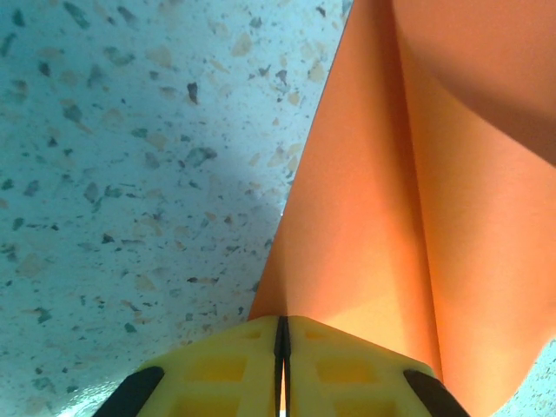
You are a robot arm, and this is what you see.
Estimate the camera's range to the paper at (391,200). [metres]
0.090 m

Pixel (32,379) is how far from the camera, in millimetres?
71 mm

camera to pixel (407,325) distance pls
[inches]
4.5 in

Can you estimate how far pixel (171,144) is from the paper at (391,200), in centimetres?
5.7 cm

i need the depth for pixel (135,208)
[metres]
0.066 m

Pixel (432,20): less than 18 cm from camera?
Yes

